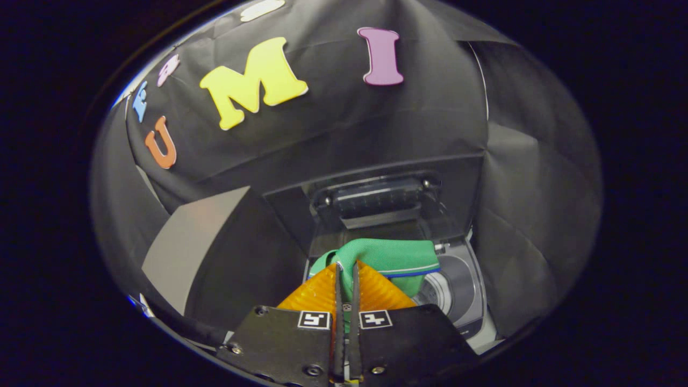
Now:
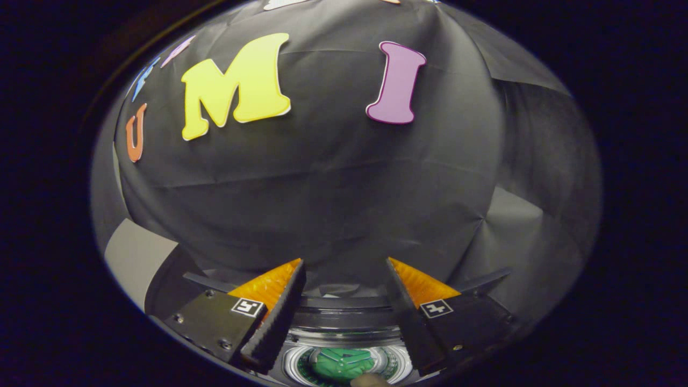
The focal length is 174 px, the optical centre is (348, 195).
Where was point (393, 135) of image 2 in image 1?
[391, 93]
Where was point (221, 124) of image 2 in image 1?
[255, 110]
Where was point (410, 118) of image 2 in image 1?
[401, 79]
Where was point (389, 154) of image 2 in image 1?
[392, 108]
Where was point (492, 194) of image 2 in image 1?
[488, 129]
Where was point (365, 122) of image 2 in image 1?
[366, 87]
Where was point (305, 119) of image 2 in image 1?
[320, 94]
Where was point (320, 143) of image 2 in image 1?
[337, 108]
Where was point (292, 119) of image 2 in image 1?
[310, 95]
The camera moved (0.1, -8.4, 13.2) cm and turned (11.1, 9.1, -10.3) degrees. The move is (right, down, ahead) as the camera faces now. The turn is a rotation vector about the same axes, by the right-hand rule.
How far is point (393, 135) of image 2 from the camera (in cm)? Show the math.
Same point in image 1: (391, 93)
Lens distortion: too large to triangulate
Depth ≈ 41.7 cm
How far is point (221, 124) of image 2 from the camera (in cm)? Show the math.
Same point in image 1: (255, 110)
Lens distortion: too large to triangulate
Depth ≈ 31.6 cm
